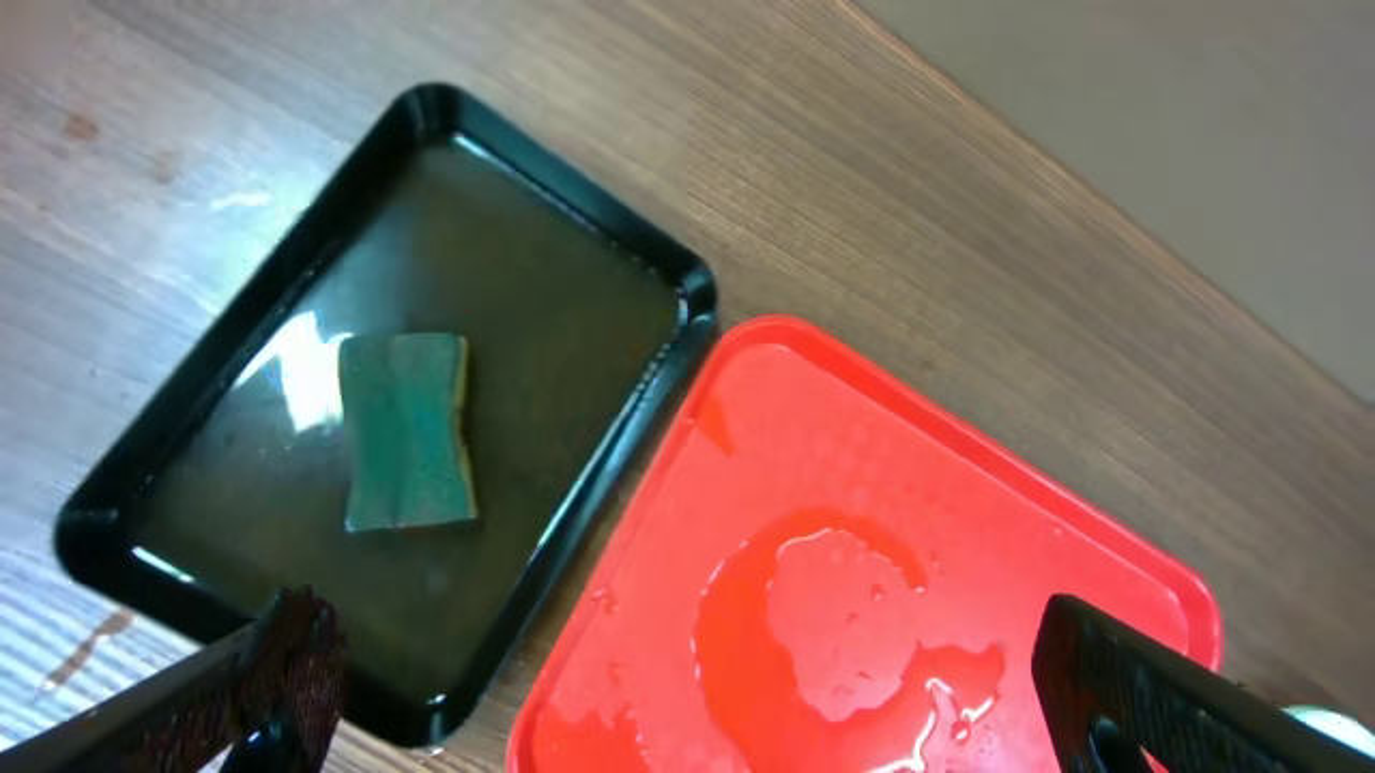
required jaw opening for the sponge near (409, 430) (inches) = 2.0
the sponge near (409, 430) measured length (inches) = 3.5
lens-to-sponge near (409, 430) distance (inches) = 12.9
